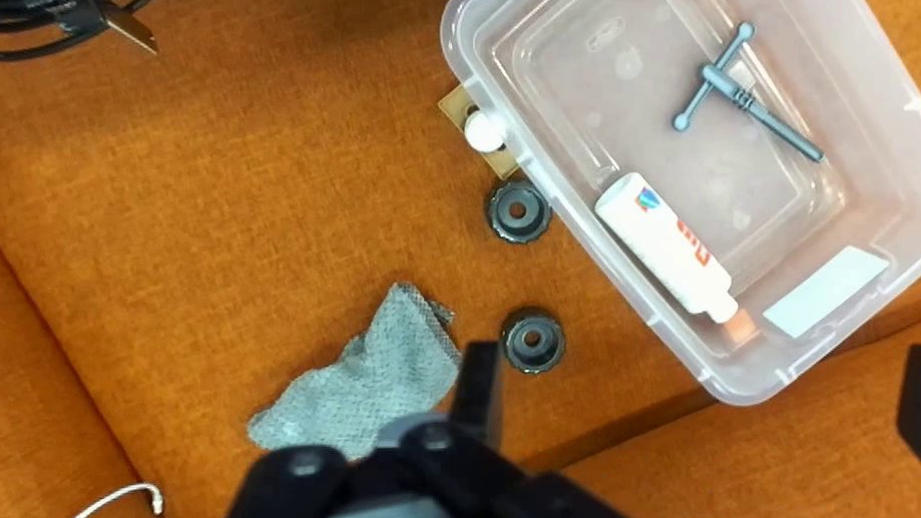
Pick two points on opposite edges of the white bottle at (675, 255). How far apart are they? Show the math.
Physical size ≈ 16.7 cm
Opposite edges: (610, 186), (733, 317)
Size in the image = √((733 - 610)² + (317 - 186)²) = 180 px
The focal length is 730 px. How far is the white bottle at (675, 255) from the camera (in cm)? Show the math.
Depth = focal length × physical size / size in the image = 730 × 16.7 / 180 = 67.7 cm
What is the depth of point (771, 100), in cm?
68.6
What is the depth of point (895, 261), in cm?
63.7
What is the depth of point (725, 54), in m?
0.661
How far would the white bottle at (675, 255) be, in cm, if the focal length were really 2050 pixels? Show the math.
Depth = focal length × physical size / size in the image = 2050 × 16.7 / 180 = 190.2 cm
